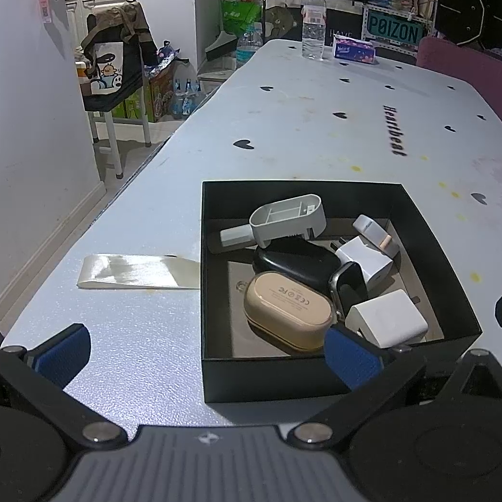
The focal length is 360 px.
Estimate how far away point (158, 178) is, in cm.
44.1
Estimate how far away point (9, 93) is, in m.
0.958
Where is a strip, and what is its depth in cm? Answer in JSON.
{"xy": [139, 271], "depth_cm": 32.4}
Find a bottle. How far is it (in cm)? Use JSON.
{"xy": [313, 21], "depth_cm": 78.5}
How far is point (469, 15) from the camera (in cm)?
120.1
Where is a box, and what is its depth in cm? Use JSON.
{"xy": [305, 379], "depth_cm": 21.4}
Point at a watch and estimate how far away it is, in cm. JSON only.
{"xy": [350, 285], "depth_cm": 27.3}
